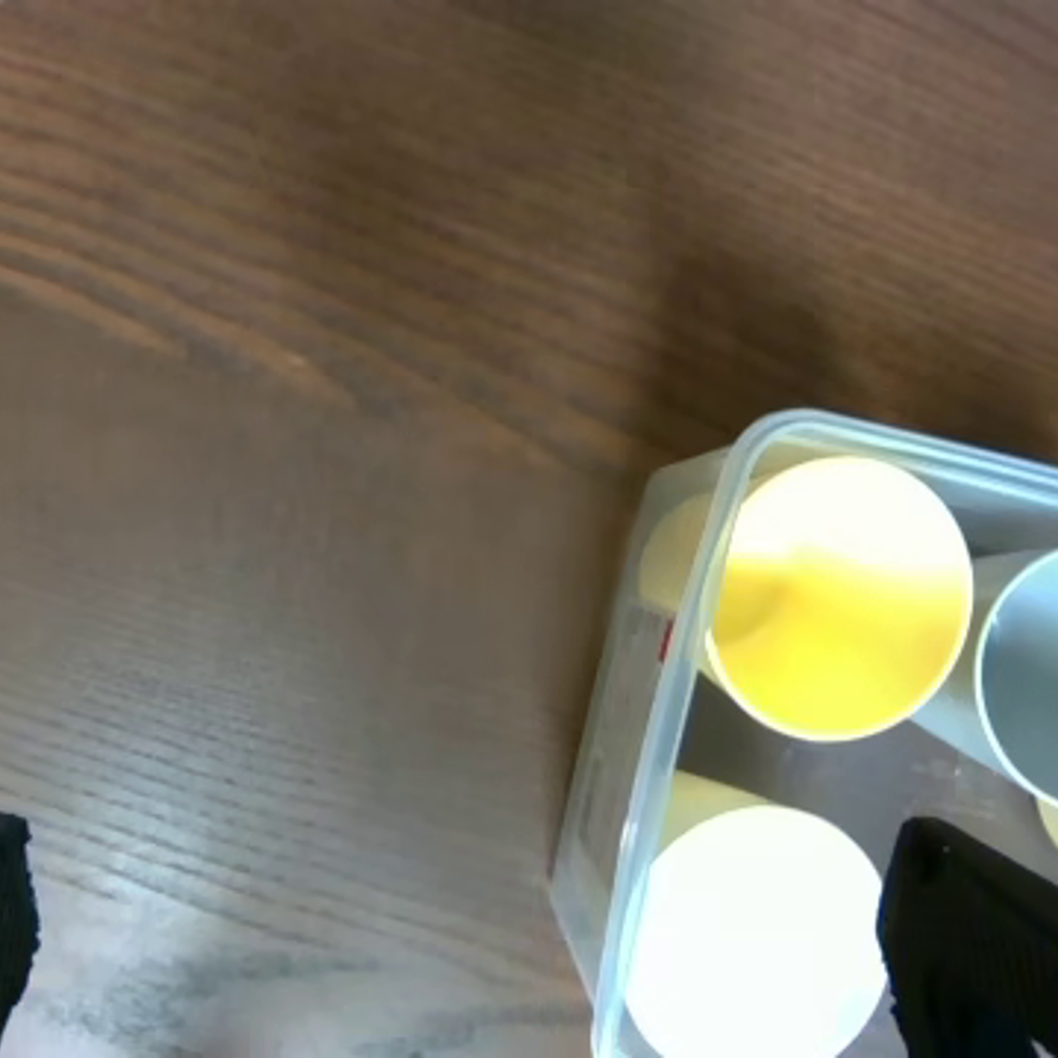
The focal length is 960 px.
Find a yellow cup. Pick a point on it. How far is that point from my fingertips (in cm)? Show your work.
Where the fingertips would meet: at (437, 868), depth ≈ 9.5 cm
Yellow cup: at (844, 589), depth ≈ 30.2 cm
Forward = object depth - fingertip depth = 30.2 - 9.5 = 20.7 cm
Right of the fingertips ≈ 12.7 cm
Down from the fingertips ≈ -1.5 cm
Total distance = sqrt(forward^2 + right^2 + down^2) = sqrt(20.7^2 + 12.7^2 + (-1.5)^2) = 24.3 cm
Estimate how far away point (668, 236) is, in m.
0.337
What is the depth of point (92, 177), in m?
0.310
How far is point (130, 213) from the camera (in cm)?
31.2
